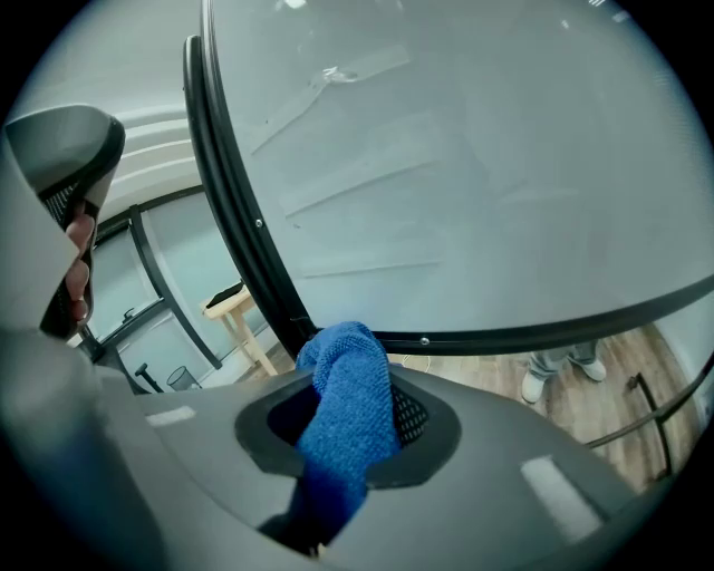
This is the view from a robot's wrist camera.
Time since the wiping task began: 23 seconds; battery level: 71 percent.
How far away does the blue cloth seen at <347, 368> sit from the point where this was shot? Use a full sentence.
In this image, the depth of the blue cloth seen at <347, 368> is roughly 3.0 in.

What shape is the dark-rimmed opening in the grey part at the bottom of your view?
Roughly hexagonal

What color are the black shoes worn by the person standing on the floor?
The shoes aren't black; they are white.

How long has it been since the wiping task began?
It has been 23 seconds since the wiping task began.

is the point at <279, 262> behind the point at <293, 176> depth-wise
yes

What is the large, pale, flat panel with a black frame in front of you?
It looks like a whiteboard.

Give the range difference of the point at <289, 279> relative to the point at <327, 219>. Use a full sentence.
Along the viewing axis, the point at <289, 279> lies beyond the point at <327, 219> by 1.1 in.

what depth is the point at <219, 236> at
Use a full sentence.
The depth at the point at <219, 236> is 50.9 in.

